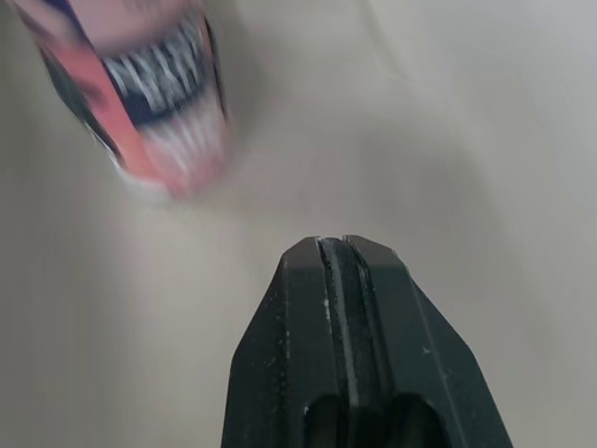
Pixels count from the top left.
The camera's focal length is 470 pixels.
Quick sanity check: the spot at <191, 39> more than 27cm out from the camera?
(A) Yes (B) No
(B)
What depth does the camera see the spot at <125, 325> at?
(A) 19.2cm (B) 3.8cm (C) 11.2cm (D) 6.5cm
(A)
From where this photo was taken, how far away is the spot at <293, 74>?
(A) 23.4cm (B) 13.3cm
(A)
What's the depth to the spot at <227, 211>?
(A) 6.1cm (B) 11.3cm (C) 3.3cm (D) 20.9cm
(D)
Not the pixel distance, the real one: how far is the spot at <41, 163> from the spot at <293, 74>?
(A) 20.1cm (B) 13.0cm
(B)
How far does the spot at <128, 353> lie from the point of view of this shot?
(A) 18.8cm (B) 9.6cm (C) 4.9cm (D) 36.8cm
(A)
